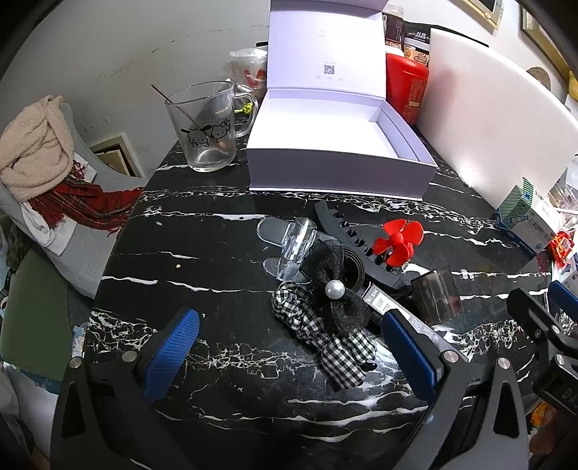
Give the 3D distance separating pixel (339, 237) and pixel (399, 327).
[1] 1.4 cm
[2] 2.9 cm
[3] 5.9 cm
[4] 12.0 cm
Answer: [4] 12.0 cm
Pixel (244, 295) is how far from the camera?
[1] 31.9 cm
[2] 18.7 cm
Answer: [2] 18.7 cm
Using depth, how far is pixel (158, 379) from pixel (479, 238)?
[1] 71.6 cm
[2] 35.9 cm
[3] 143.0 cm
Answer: [2] 35.9 cm
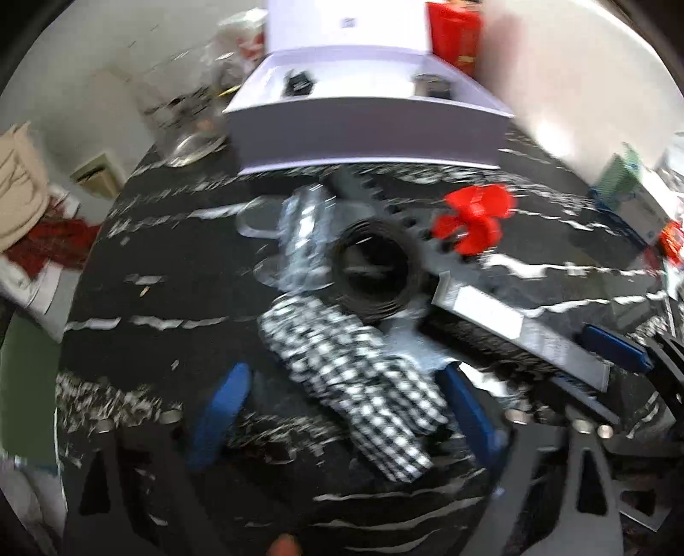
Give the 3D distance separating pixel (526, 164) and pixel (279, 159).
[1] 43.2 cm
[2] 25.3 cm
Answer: [2] 25.3 cm
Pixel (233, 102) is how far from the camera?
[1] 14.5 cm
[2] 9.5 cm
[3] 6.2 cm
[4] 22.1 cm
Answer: [1] 14.5 cm
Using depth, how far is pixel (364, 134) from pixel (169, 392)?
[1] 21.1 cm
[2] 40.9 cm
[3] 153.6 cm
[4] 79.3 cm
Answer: [1] 21.1 cm
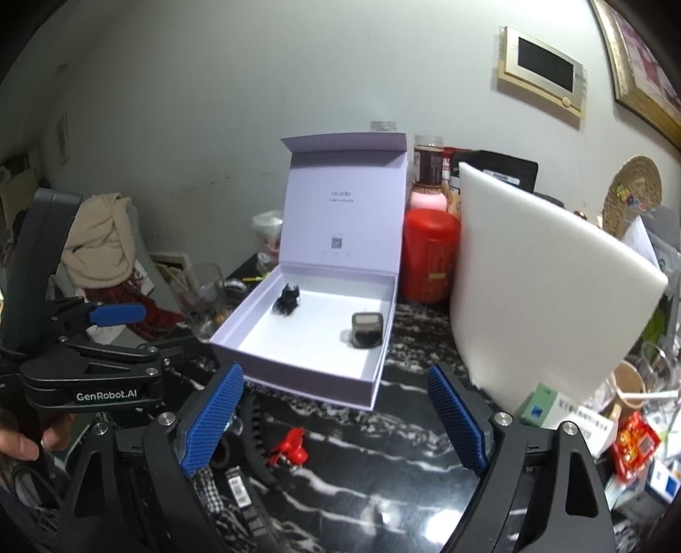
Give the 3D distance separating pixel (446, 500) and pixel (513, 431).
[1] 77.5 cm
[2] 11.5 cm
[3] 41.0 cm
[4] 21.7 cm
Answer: [4] 21.7 cm
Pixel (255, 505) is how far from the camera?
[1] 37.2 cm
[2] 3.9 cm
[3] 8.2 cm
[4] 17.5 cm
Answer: [4] 17.5 cm
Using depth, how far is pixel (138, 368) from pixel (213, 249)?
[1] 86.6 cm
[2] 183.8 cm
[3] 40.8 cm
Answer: [1] 86.6 cm
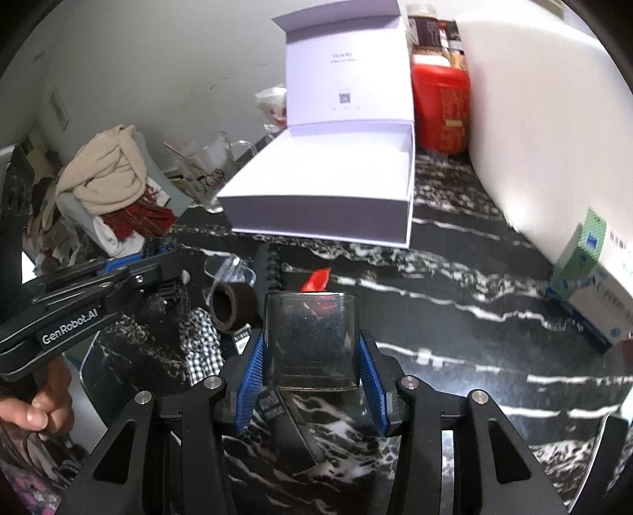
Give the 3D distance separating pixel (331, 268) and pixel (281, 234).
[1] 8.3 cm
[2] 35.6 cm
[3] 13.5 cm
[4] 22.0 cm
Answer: [1] 8.3 cm
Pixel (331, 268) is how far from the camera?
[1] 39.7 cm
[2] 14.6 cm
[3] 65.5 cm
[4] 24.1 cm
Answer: [4] 24.1 cm
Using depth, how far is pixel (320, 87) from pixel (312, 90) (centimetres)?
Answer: 1.5 cm.
